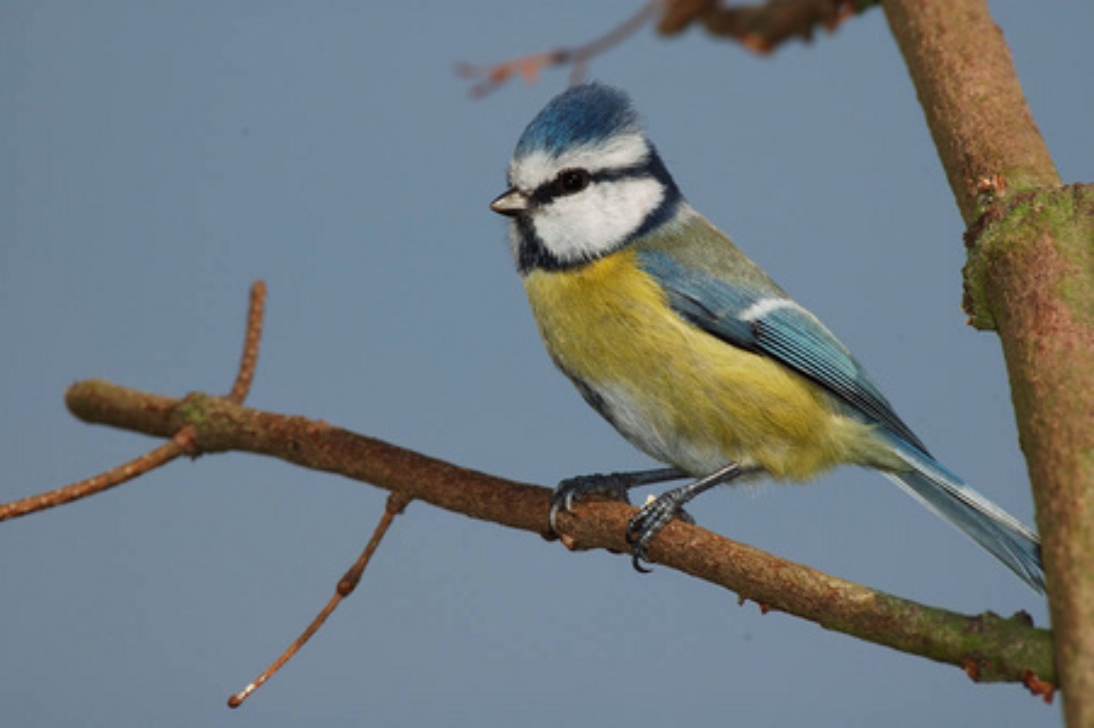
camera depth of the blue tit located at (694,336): 30.9 cm.
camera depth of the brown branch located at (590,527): 29.4 cm.
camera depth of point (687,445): 31.2 cm.
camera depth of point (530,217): 32.3 cm.
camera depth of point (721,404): 30.6 cm.
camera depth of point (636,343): 30.7 cm.
